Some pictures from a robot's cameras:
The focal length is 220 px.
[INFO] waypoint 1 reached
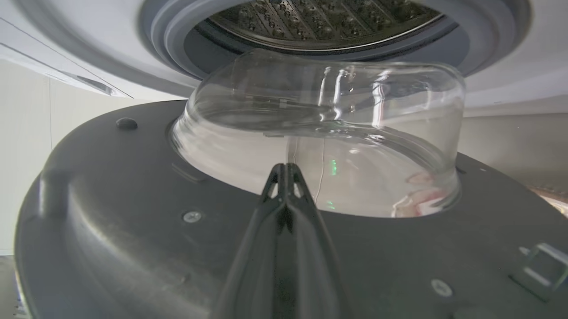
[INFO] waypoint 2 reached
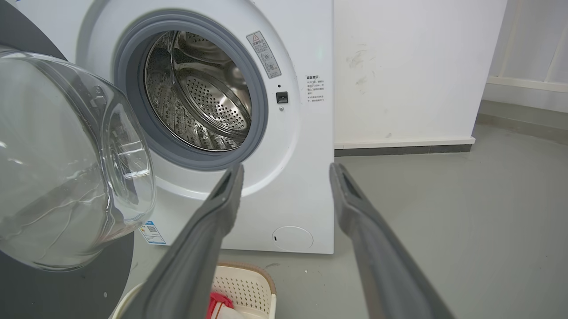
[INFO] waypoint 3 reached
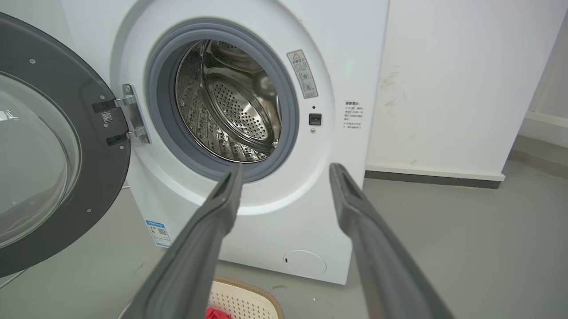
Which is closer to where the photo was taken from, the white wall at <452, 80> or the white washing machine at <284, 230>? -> The white washing machine is the nearer one.
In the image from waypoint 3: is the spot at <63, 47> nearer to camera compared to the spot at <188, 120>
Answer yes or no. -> Yes.
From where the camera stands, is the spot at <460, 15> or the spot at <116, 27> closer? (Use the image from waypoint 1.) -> The spot at <460, 15> is closer.
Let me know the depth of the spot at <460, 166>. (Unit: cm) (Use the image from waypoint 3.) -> Roughly 94.3 centimetres.
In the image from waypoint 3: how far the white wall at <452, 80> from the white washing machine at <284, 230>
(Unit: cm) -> My estimate is 83.7 centimetres.
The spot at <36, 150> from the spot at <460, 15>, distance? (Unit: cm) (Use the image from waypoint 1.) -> My estimate is 136.1 centimetres.
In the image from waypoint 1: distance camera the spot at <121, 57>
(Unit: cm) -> I'd say 22.8 centimetres.
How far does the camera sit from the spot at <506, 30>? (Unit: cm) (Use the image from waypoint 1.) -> The depth is 15.1 centimetres.
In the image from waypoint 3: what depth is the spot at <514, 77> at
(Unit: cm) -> Estimated at 75.2 centimetres.
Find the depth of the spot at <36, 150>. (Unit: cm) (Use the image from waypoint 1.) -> Depth: 87.4 centimetres.
